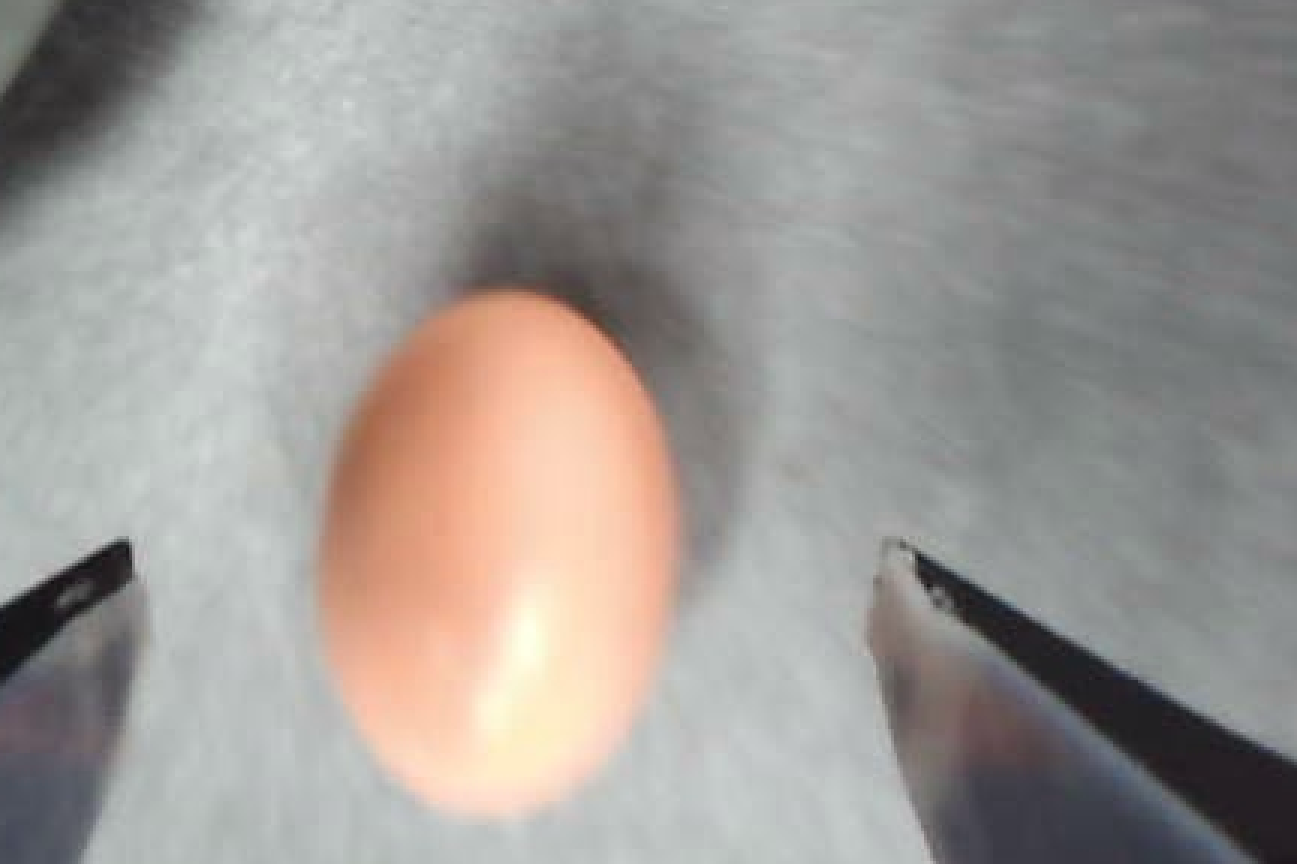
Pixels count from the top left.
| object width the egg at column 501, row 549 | 1.7 in |
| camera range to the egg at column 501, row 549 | 6.0 in |
